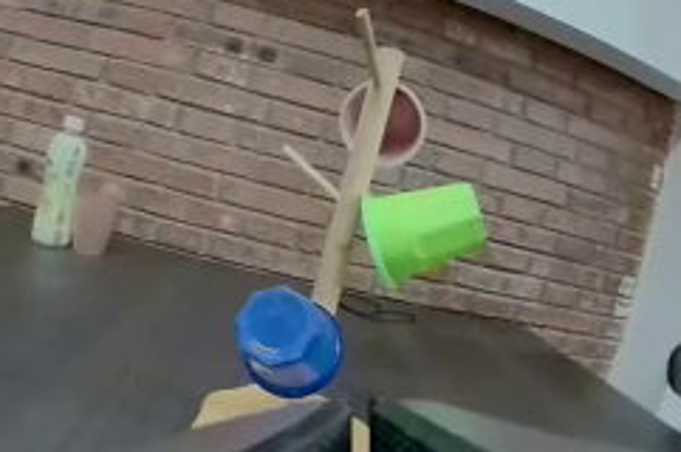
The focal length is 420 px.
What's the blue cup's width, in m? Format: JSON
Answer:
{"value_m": 0.070}
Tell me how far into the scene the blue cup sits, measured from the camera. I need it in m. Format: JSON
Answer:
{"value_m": 0.242}
